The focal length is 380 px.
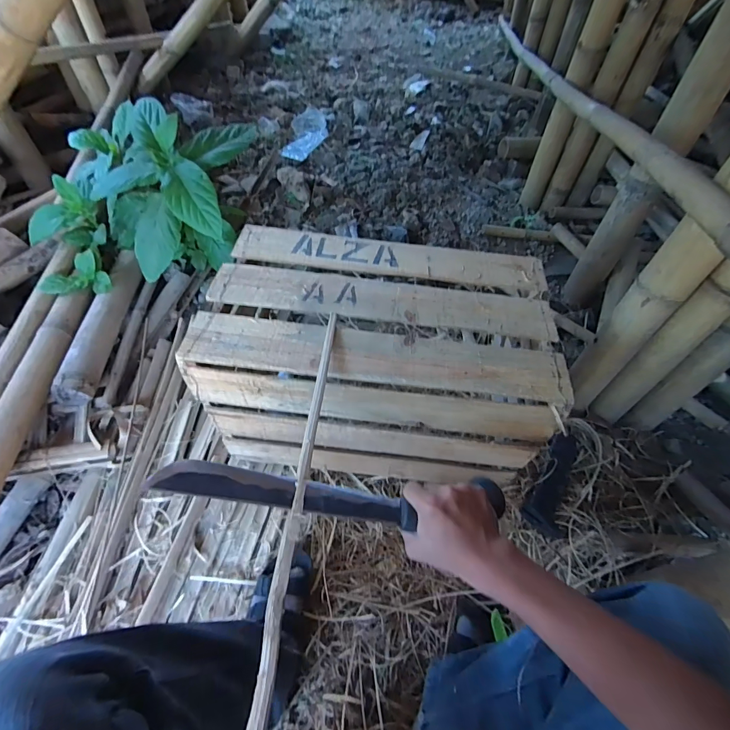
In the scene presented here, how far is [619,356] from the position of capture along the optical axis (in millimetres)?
795

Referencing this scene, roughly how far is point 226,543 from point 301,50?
261.4cm

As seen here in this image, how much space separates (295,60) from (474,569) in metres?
2.65

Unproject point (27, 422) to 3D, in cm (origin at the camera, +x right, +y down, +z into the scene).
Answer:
(-68.2, 11.6, 77.3)

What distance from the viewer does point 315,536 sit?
0.78 meters

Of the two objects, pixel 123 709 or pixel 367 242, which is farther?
pixel 367 242

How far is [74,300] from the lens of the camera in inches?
37.33

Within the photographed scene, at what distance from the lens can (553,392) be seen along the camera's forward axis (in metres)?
0.55

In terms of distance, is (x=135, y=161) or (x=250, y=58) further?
(x=250, y=58)

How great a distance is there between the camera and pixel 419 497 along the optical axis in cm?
41.0

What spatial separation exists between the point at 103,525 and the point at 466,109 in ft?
7.40

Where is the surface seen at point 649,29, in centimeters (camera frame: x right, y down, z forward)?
(79.0, -93.2, 106.3)

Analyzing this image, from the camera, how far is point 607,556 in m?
0.66

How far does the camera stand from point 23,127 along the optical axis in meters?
1.23

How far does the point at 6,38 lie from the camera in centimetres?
59.7

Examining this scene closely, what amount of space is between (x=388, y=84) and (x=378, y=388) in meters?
2.21

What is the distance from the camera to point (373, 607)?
0.68m

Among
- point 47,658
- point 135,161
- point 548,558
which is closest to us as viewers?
point 47,658

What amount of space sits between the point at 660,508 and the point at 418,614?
539 mm

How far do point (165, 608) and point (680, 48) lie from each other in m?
1.87

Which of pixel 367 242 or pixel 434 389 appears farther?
pixel 367 242

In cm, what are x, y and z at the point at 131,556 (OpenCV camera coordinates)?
(-44.8, 36.8, 73.4)

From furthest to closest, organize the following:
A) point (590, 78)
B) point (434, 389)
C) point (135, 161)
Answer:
point (590, 78) > point (135, 161) > point (434, 389)
